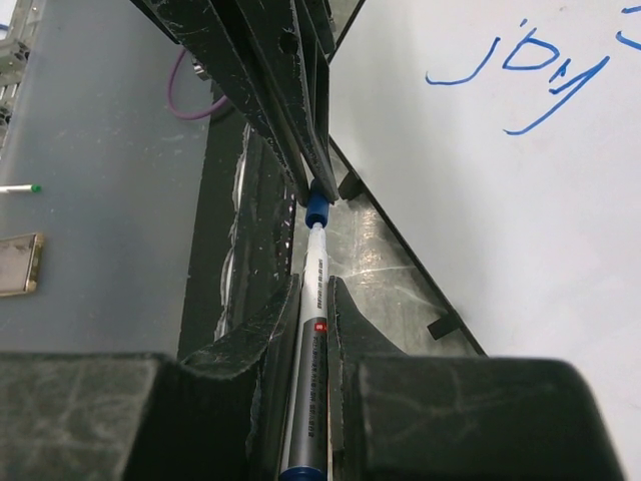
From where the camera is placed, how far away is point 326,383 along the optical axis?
10.1cm

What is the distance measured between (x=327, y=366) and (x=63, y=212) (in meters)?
0.544

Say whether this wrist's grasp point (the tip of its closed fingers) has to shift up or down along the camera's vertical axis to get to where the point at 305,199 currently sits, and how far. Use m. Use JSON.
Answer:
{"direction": "up", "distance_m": 0.038}

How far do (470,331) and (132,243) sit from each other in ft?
1.255

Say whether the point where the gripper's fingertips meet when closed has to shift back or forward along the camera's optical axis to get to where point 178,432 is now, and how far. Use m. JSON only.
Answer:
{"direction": "back", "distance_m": 0.108}

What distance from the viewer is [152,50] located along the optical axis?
0.544 metres

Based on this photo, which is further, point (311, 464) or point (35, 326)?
point (35, 326)

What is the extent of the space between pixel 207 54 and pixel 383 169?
0.212 metres

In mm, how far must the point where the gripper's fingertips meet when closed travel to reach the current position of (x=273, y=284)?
246

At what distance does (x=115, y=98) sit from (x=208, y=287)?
32.8 cm

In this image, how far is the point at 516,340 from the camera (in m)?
0.255

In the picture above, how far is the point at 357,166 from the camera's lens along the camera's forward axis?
0.367 metres

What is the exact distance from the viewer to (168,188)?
0.466 metres

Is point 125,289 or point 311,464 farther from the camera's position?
point 125,289

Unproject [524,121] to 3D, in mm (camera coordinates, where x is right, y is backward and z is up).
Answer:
(126, -251, 75)

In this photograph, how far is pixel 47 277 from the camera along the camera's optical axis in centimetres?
49.5

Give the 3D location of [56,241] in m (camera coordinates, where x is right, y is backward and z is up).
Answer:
(-0.353, -0.507, -0.003)

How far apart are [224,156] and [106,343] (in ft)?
0.811

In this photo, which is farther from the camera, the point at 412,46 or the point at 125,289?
the point at 125,289

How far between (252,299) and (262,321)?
0.975 ft

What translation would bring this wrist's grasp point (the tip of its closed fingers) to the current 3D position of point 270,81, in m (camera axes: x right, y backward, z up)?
(-0.019, -0.018, 0.085)

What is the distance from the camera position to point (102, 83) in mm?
562

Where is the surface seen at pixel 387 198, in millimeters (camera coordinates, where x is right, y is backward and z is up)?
(51, -341, 34)

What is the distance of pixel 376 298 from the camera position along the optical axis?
355 millimetres

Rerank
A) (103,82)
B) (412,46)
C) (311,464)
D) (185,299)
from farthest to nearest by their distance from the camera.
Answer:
(103,82), (185,299), (412,46), (311,464)

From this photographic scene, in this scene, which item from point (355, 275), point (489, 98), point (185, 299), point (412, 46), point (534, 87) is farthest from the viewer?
point (185, 299)

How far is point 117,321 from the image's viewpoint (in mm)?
439
